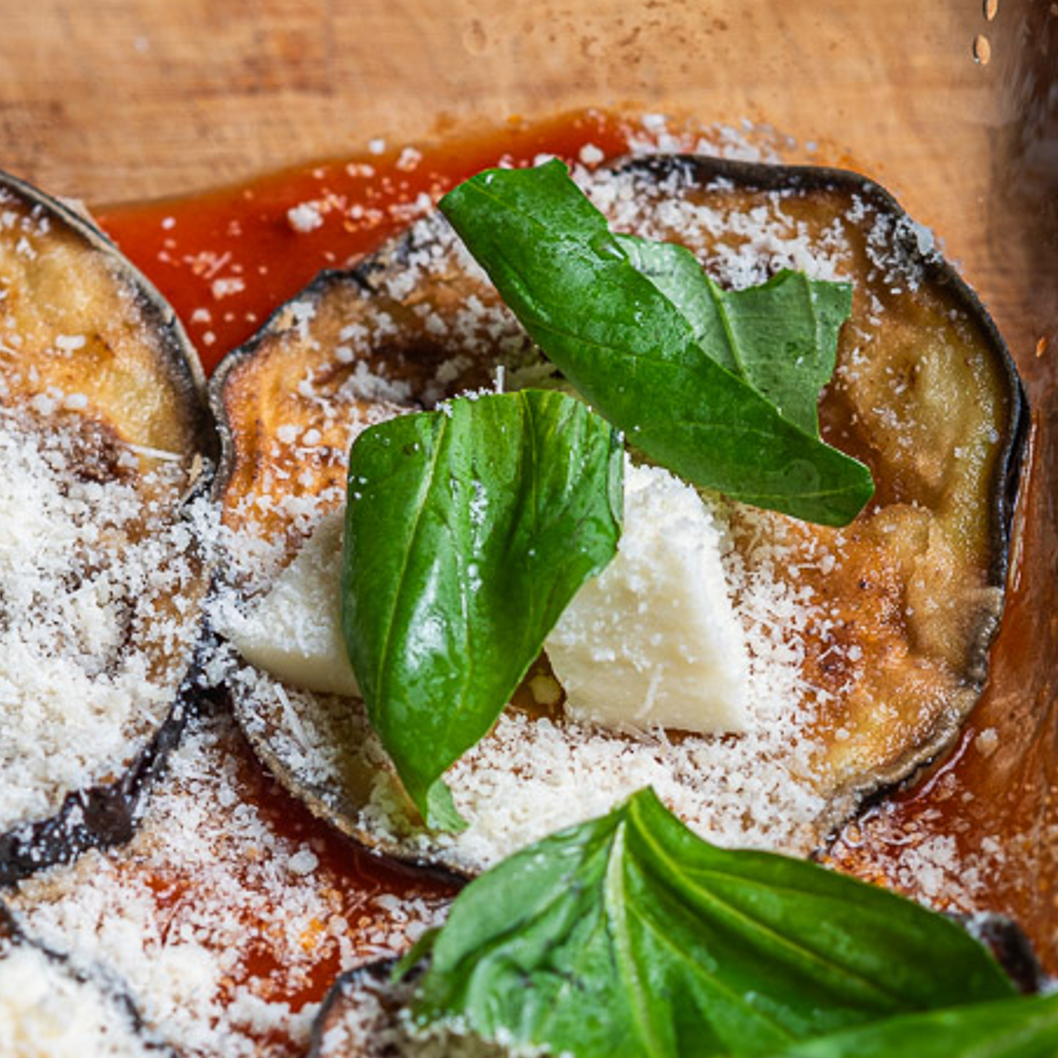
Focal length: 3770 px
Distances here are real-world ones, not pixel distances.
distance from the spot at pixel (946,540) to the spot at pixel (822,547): 1.3 centimeters
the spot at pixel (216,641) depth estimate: 39.9 centimeters
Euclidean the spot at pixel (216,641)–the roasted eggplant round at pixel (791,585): 6.1 centimeters
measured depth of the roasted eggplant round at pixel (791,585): 40.2 centimeters
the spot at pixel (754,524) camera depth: 40.4 centimeters
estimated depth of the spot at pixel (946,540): 40.3 centimeters
